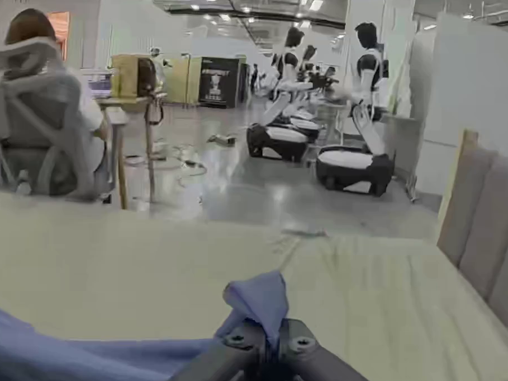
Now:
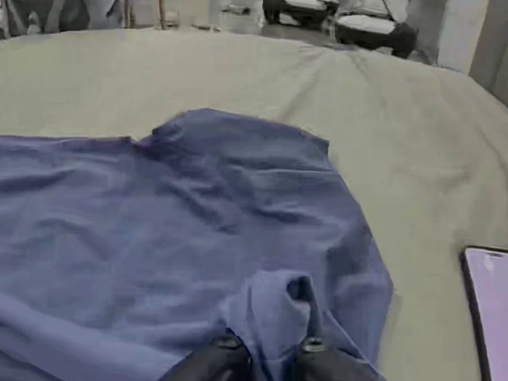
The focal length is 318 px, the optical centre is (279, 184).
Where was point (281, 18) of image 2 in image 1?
[264, 151]
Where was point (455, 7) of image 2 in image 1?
[429, 135]
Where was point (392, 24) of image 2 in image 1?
[370, 158]
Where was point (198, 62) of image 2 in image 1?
[180, 275]
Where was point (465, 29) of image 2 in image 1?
[439, 153]
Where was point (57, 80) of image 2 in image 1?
[53, 285]
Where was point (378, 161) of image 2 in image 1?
out of view
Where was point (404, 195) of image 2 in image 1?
out of view
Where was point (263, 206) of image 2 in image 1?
out of view
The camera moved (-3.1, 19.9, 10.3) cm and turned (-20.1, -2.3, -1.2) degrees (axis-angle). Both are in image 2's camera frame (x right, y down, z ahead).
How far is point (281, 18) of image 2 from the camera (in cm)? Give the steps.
Same point in image 1: (264, 151)
Lens distortion: too large to triangulate
Estimated depth ≈ 314.3 cm
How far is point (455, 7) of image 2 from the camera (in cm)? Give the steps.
Same point in image 1: (429, 135)
Lens distortion: too large to triangulate
Estimated depth ≈ 218.2 cm
